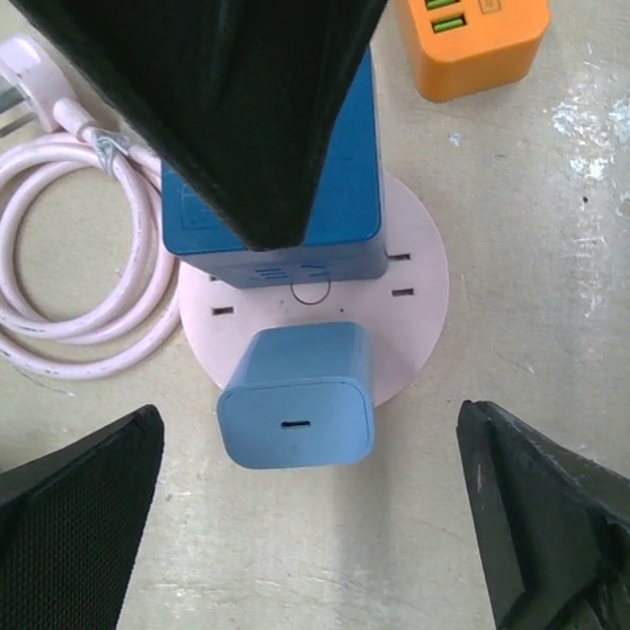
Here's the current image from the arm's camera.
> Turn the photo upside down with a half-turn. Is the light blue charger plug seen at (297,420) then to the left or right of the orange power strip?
Right
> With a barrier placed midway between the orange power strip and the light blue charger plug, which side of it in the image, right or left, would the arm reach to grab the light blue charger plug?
Left
